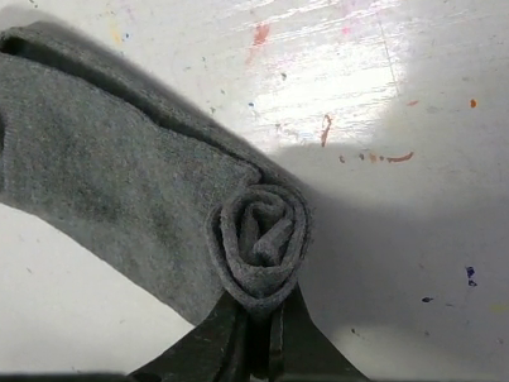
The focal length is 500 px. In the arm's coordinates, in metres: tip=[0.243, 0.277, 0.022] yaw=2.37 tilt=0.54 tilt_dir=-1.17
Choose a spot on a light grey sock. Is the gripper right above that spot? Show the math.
Light grey sock: pixel (65, 134)
Spot straight below the gripper: (286, 263)
Gap right in the picture ≈ -0.077 m
Gap up in the picture ≈ 0.029 m
Picture right, in the arm's axes = (cos(yaw), sin(yaw)) = (cos(2.37), sin(2.37)) = (-0.717, 0.697)
Picture up, in the arm's axes = (-sin(yaw), cos(yaw)) = (-0.697, -0.717)
Move = gap right × picture right + gap up × picture up = -0.077 × (-0.717, 0.697) + 0.029 × (-0.697, -0.717) = (0.035, -0.074) m
Goal = tip + move = (0.243, 0.277) + (0.035, -0.074) = (0.278, 0.203) m
Length of the move = √(0.035² + (-0.074)²) = 0.082 m
Lined up (within 0.02 m)? 0.082 ≥ 0.02, so no
